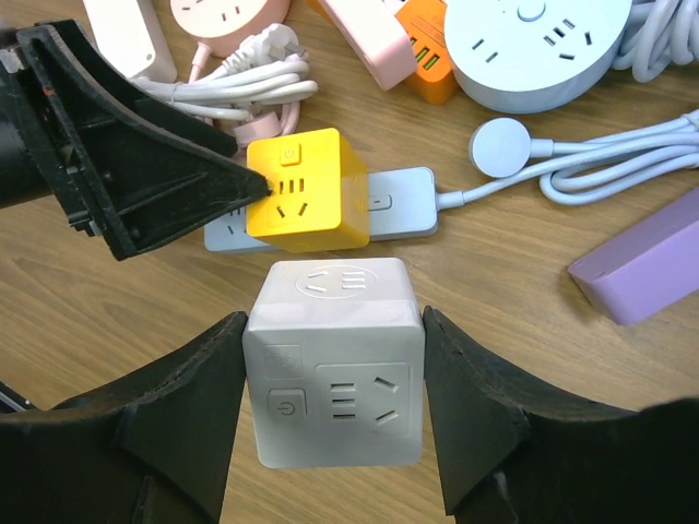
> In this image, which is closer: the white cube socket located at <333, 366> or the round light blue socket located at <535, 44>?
The white cube socket
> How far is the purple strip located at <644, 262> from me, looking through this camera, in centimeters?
21.5 centimeters
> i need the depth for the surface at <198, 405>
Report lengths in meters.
0.099 meters
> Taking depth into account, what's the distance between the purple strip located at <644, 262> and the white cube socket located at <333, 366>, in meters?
0.175 meters
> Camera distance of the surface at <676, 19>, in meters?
0.220 meters
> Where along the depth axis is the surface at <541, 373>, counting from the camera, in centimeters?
27.4 centimeters
